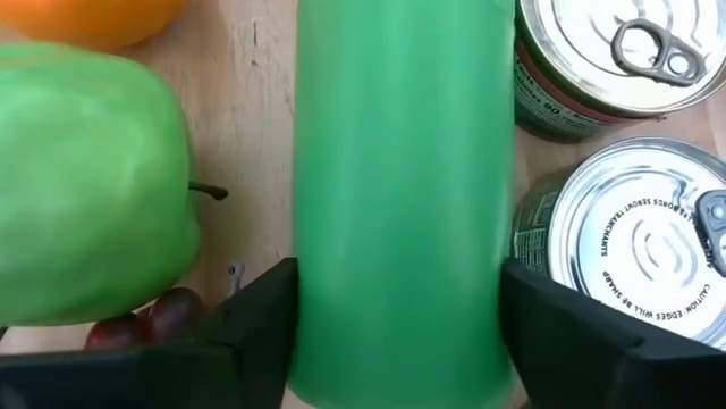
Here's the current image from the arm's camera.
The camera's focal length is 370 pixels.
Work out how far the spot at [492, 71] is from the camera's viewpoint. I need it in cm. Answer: Roughly 8.7 cm.
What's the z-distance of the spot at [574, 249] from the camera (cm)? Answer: Looks like 11.0 cm.
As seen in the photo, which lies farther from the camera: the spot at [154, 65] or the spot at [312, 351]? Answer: Farther: the spot at [154, 65]
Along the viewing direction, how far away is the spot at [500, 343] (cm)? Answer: Depth: 9.1 cm.
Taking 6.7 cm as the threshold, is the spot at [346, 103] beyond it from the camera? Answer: Yes.
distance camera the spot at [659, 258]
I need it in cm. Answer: Roughly 11.0 cm.
